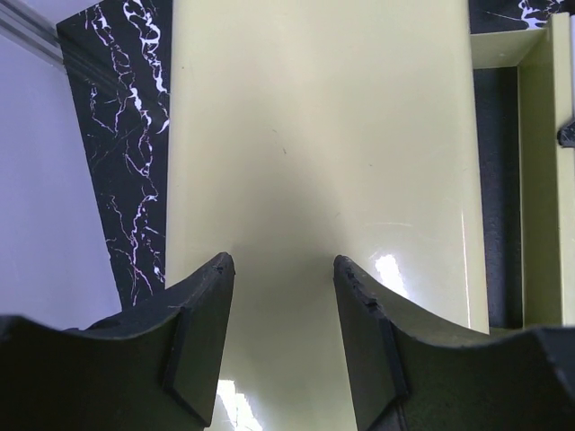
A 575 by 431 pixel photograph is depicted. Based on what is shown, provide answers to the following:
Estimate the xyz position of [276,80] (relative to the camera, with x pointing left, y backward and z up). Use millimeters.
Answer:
(6, -163, 65)

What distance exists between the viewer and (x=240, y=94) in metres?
0.16

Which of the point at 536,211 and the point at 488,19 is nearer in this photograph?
the point at 536,211

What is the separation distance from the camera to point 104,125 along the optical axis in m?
0.41

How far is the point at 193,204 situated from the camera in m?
0.17

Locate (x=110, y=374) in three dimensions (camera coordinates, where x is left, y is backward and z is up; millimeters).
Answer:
(26, -51, -23)

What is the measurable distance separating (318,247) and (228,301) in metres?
0.05

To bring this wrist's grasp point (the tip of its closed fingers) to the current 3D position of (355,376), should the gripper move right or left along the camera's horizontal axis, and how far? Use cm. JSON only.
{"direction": "right", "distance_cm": 2.3}

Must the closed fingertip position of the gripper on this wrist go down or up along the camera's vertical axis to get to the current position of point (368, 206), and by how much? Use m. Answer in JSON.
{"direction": "up", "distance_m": 0.025}

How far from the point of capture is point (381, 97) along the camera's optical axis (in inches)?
6.28

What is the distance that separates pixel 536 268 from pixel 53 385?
13.08 inches

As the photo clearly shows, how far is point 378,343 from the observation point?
8.2 centimetres

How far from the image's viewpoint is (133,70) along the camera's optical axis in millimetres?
411

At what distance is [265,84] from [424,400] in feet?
0.47

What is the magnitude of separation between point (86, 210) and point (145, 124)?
0.12 m

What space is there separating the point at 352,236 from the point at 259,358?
0.232ft

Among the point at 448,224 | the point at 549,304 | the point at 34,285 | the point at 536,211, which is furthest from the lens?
the point at 34,285

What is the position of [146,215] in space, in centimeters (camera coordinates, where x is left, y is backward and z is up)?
(15.8, -38.9, 0.3)

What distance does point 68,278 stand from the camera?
35.0 centimetres

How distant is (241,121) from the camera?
164 mm

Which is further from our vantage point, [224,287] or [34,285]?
[34,285]

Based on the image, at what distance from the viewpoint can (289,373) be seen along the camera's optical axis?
0.16 metres

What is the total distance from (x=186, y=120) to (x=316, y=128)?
0.205 ft

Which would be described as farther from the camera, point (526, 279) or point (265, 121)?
point (526, 279)

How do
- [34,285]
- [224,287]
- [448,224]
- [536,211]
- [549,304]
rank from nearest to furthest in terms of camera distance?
[224,287] < [448,224] < [549,304] < [536,211] < [34,285]

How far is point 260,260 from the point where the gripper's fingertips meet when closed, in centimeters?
1.7

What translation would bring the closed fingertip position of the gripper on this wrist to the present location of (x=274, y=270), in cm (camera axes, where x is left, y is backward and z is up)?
(0.5, -1.2, -0.5)
